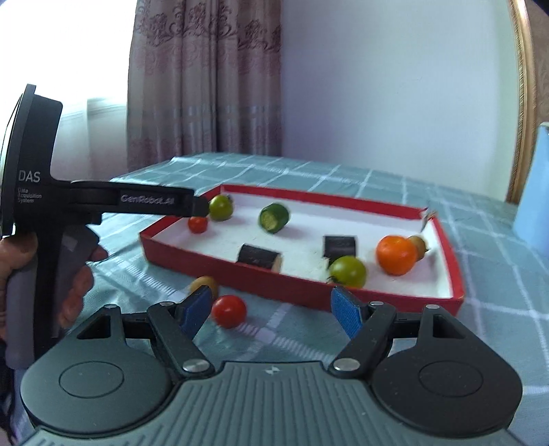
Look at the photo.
> Looking at this photo, is the point at <308, 138> farther from the camera than the point at <233, 75>?
Yes.
> Is the point at <291, 168> nearer the camera than the point at <263, 265>, or is it the reverse?
The point at <263, 265>.
> Need depth of the point at <267, 270> from the camera. Answer in cm.
20.0 centimetres.
> Nearer to camera: the point at <173, 256>, or the point at <171, 195>?
The point at <171, 195>.
> Can you measure the point at <233, 75> to the point at <291, 168> (cm)?
73.5 centimetres.
